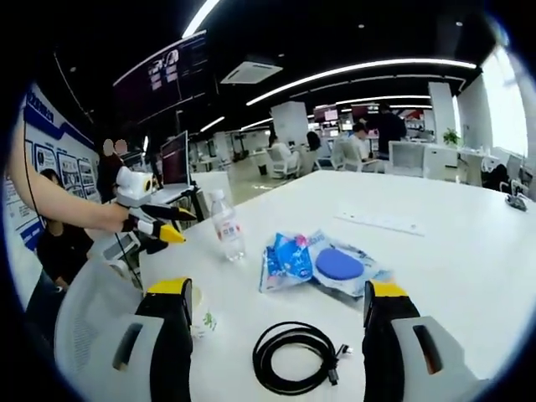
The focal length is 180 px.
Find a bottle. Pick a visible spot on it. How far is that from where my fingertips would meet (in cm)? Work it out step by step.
Where the fingertips would meet: pixel (290, 276), depth ≈ 12.8 cm
Bottle: pixel (229, 234), depth ≈ 39.1 cm
Forward = object depth - fingertip depth = 39.1 - 12.8 = 26.3 cm
Right of the fingertips ≈ -11.6 cm
Down from the fingertips ≈ 1.3 cm
Distance = √(forward² + right² + down²) = √(26.3² + (-11.6)² + 1.3²) = 28.8 cm
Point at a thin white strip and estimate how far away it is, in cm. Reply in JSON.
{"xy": [222, 117], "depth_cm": 496.4}
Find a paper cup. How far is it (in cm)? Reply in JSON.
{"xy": [203, 320], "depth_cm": 20.0}
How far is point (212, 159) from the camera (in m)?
5.198
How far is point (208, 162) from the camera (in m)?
5.157
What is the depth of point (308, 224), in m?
0.531
